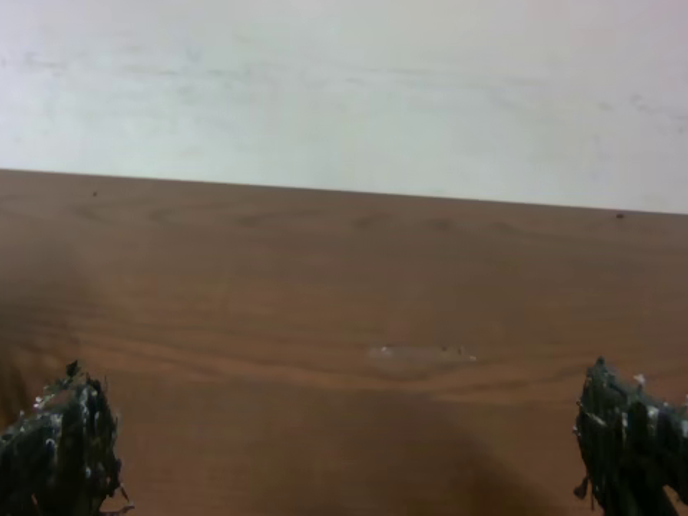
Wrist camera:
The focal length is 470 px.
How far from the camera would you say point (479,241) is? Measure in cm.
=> around 51.7 cm
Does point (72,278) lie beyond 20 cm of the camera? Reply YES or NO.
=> YES
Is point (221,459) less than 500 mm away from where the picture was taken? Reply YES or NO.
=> YES
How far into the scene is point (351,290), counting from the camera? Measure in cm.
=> around 42.7 cm
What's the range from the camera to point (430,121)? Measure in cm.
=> around 56.4 cm
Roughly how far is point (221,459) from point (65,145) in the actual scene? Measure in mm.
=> around 515 mm
